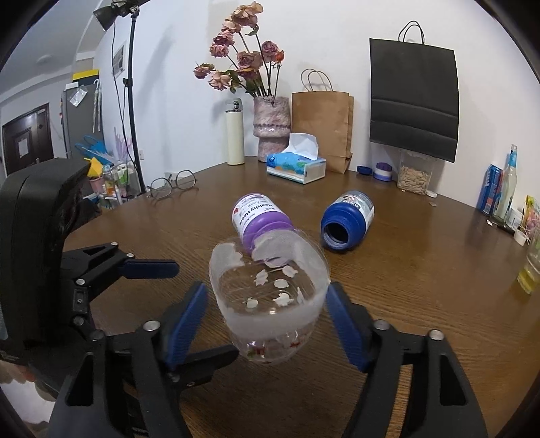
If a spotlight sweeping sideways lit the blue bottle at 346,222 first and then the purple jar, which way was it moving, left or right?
left
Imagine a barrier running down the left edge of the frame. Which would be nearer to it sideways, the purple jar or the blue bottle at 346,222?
the purple jar
